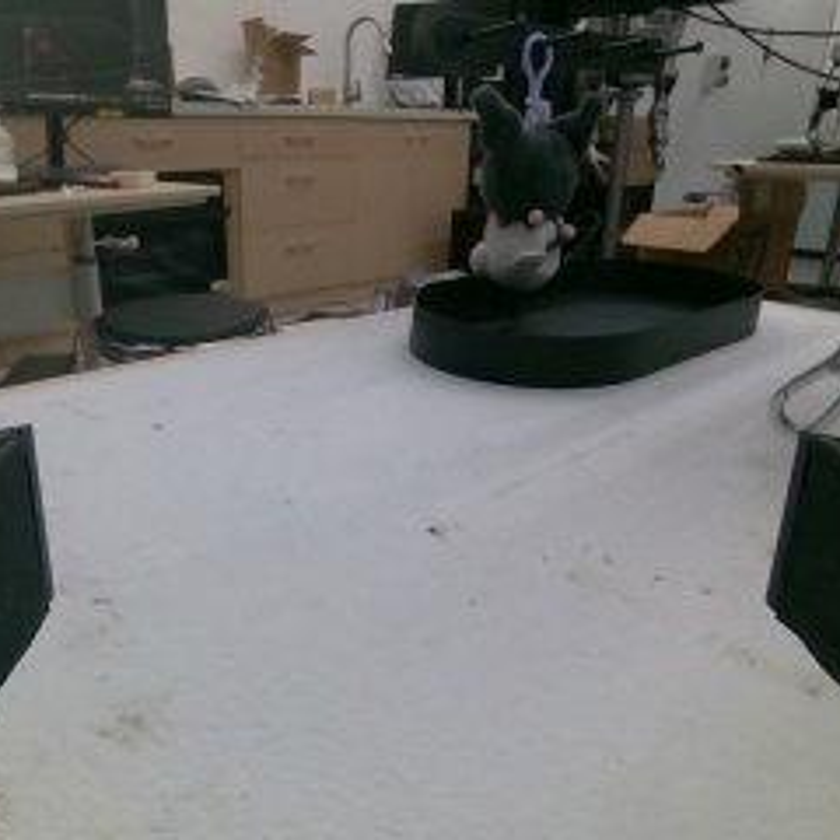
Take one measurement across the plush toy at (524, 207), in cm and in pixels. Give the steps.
True size ≈ 10.7 cm
Opposite edges: (514, 288), (534, 129)
Size in pixels = √((534 - 514)² + (288 - 129)²) = 160 px
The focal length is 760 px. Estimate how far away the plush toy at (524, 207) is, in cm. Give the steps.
Distance from the camera = focal length × true size / size in pixels = 760 × 10.7 / 160 = 50.8 cm
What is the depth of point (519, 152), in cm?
48.2
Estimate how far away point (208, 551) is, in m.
0.259
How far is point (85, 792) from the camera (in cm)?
16.5
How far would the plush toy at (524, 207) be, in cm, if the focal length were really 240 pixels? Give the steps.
Distance from the camera = focal length × true size / size in pixels = 240 × 10.7 / 160 = 16.1 cm
